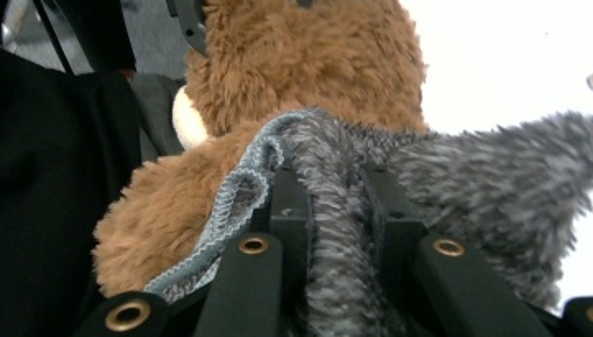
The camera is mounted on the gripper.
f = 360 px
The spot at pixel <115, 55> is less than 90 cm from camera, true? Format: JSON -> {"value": true}
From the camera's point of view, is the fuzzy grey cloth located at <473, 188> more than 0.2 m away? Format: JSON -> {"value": false}
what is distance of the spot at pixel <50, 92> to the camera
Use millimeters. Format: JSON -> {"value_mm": 309}
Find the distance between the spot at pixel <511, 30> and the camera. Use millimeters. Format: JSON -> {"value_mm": 281}
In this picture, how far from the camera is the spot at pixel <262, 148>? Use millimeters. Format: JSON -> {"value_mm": 119}
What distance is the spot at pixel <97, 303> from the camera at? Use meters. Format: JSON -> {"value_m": 0.288}
